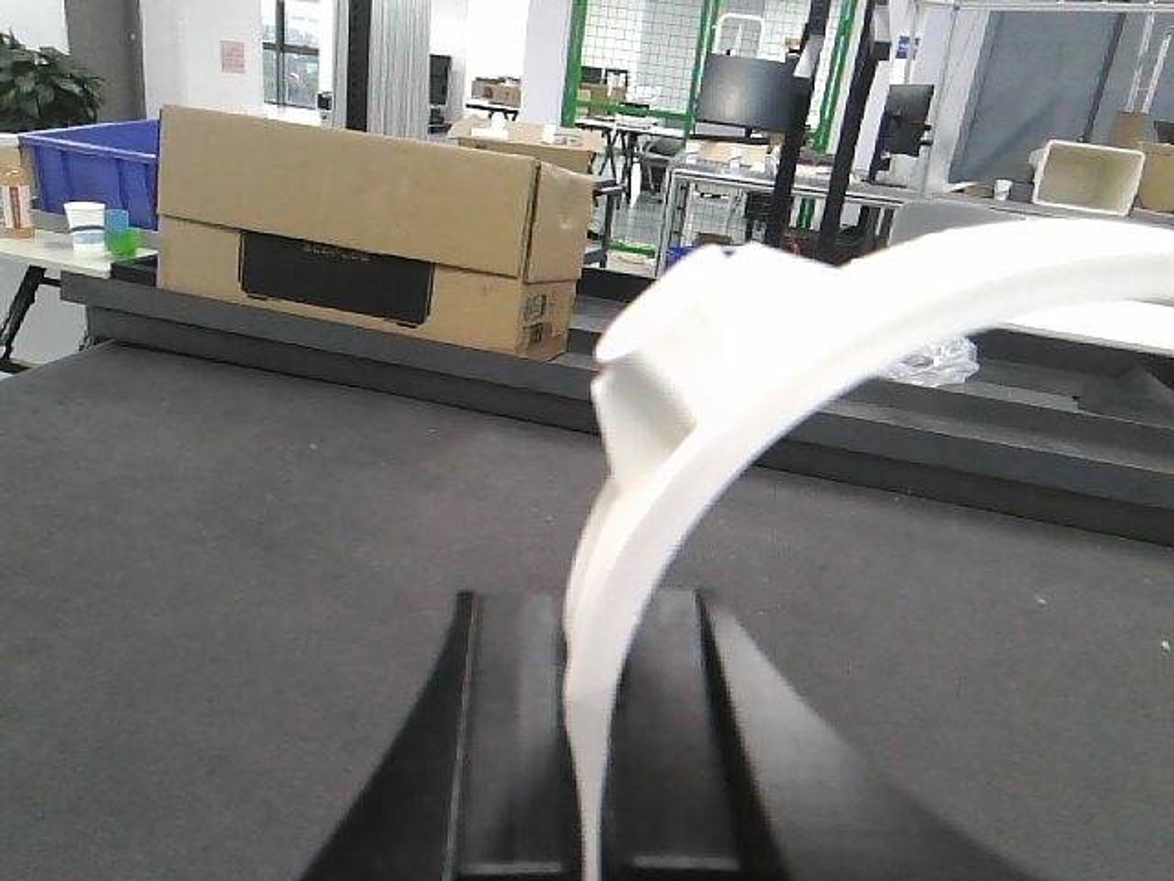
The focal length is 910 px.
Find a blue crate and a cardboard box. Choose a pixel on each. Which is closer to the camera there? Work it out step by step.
Blue crate: at (107, 160), depth: about 168.2 cm
Cardboard box: at (353, 228), depth: about 102.9 cm
Comparison: 102.9 < 168.2
Answer: cardboard box
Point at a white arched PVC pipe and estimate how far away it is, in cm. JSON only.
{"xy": [740, 344], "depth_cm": 9.1}
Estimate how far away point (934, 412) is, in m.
1.165
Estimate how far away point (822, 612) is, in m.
0.737
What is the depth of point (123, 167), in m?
1.679
